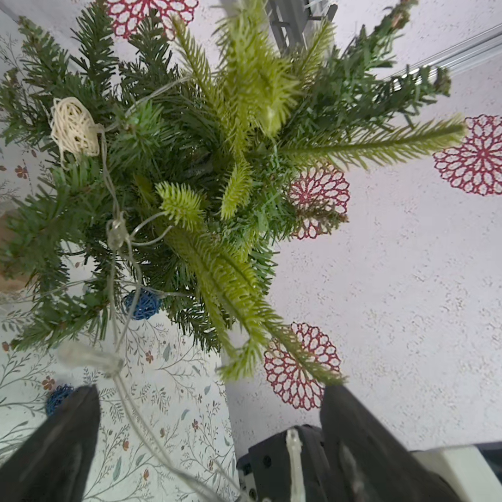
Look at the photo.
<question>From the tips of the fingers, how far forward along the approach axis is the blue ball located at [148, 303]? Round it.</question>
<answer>approximately 14cm</answer>
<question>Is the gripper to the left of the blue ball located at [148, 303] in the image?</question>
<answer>no</answer>
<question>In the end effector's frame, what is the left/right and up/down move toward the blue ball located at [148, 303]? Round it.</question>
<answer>left: 6cm, down: 8cm</answer>
